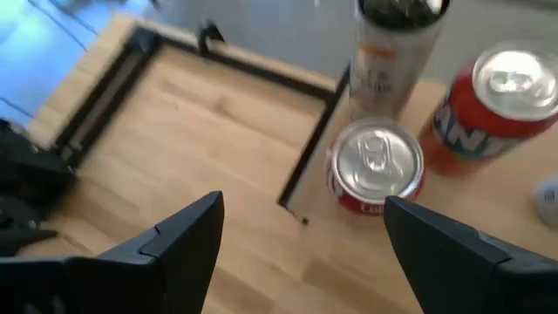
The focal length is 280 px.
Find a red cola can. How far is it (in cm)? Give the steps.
Location: (375, 164)
Edges: (329, 187), (419, 144)
Size in pixels = √((419 - 329)² + (187 - 144)²) = 100 px
True size ≈ 6.1 cm
Depth = focal length × true size / size in pixels = 280 × 6.1 / 100 = 17.1 cm
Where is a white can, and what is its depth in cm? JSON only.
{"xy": [394, 48], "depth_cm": 17.3}
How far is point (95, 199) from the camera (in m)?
0.52
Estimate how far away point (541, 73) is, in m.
0.17
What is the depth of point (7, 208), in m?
0.48
